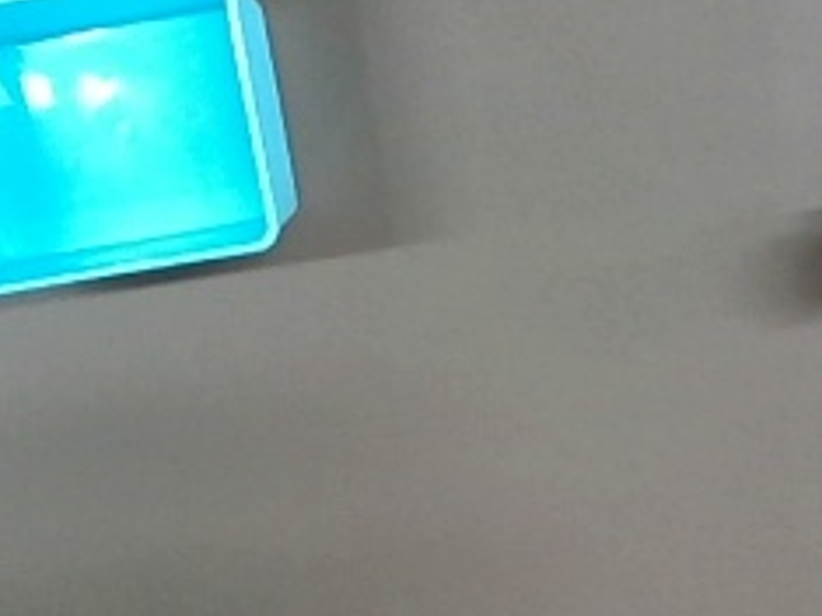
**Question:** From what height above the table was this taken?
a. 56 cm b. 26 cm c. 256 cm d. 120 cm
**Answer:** a

